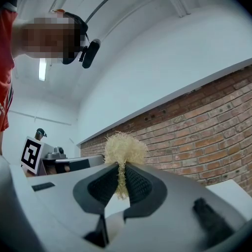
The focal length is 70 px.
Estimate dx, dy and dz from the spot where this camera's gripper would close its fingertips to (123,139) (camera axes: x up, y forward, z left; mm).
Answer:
(34, 2, -10)

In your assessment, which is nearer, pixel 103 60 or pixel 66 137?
pixel 103 60

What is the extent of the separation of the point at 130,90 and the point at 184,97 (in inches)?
22.68

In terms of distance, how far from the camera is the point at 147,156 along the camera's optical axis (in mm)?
696

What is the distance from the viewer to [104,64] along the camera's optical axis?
1.628 meters

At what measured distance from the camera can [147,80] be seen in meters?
0.704

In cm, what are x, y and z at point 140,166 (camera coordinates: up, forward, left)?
(-5.4, 9.2, -1.9)

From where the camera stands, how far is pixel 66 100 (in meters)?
2.375

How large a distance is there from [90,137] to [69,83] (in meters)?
2.058

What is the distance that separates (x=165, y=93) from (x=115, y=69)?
1.232 meters

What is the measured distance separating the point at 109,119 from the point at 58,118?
234.0cm

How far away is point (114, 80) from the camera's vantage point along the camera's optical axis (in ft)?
3.873

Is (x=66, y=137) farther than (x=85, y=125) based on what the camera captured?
Yes

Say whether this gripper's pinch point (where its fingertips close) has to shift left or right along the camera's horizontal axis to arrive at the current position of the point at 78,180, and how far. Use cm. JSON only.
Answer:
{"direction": "left", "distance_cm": 2.8}

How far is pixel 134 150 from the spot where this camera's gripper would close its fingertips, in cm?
3.1

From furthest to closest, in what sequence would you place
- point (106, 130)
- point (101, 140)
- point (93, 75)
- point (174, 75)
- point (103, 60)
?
point (93, 75), point (103, 60), point (101, 140), point (106, 130), point (174, 75)

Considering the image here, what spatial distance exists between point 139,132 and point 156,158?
32.2 centimetres

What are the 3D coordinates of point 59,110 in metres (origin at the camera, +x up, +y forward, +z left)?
(0.576, 2.111, 2.415)

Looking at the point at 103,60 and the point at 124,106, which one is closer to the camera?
the point at 124,106

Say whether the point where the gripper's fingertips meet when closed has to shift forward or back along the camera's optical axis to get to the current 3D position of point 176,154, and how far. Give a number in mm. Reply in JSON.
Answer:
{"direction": "forward", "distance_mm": 420}

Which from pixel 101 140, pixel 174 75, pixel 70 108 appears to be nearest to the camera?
pixel 174 75

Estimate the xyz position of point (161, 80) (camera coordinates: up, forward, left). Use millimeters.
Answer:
(415, 595, -329)

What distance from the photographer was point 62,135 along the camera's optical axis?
1.964m

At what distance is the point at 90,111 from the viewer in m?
1.634

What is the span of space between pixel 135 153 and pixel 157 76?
2.618 ft

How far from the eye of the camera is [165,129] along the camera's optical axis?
0.634 meters

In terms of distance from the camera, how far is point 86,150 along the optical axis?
5.777 feet
